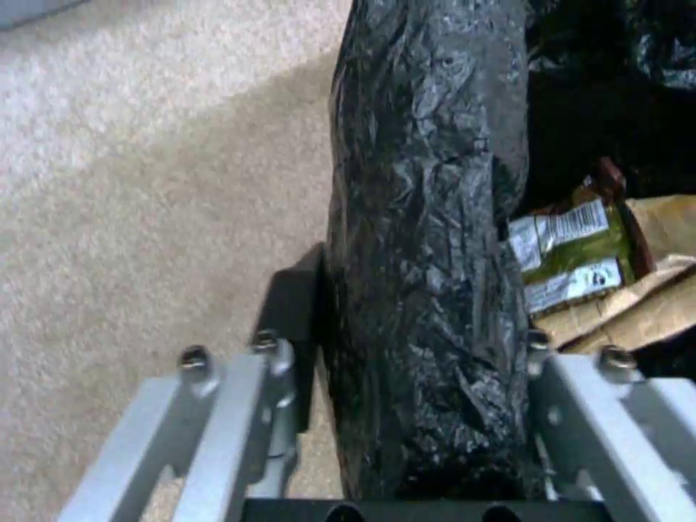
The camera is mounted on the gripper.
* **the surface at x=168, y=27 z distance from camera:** 0.368m
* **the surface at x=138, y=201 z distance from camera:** 0.311m
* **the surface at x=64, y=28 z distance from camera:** 0.334m
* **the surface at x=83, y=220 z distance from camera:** 0.293m
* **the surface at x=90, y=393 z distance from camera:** 0.262m
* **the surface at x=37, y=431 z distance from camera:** 0.247m
